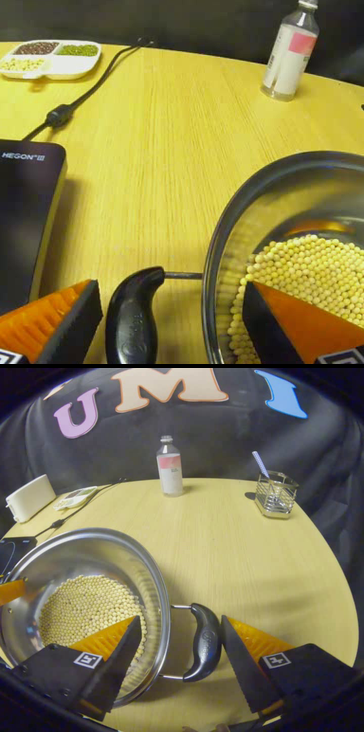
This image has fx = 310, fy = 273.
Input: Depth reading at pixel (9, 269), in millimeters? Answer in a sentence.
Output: Pixel (9, 269) sits 135 mm from the camera.
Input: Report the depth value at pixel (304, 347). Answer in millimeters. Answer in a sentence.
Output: Seen from the camera, pixel (304, 347) lies at a depth of 89 mm.
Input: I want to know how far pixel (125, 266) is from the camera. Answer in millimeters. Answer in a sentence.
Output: Pixel (125, 266) is at a depth of 204 mm.
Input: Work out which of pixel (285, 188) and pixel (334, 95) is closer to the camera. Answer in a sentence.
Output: Checking pixel (285, 188) against pixel (334, 95), the one with less depth is pixel (285, 188).
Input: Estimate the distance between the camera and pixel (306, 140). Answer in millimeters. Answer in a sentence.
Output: Relative to the camera, pixel (306, 140) sits at a depth of 371 mm.
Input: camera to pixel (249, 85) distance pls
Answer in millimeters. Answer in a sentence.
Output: Along the camera's viewing axis, pixel (249, 85) is 469 mm out.
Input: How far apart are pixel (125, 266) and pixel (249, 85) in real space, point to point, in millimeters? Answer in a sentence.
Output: The Euclidean distance from pixel (125, 266) to pixel (249, 85) measures 393 mm.
